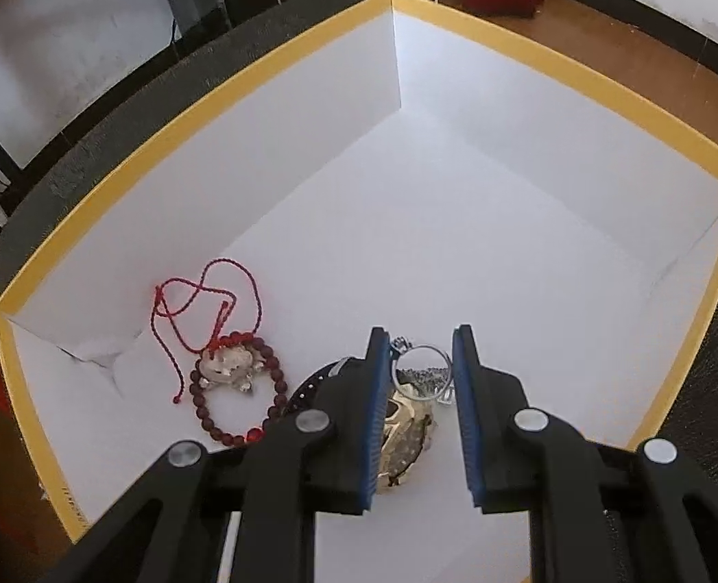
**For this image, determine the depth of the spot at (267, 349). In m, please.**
It's 0.239 m away.

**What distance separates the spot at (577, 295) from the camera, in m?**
I'd estimate 0.221 m.

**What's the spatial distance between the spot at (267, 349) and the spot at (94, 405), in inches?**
I'd say 5.1 in.

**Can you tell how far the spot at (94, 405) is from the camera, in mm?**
228 mm from the camera.

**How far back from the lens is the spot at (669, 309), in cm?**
Roughly 15.5 cm from the viewpoint.

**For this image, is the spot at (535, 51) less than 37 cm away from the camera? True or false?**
true

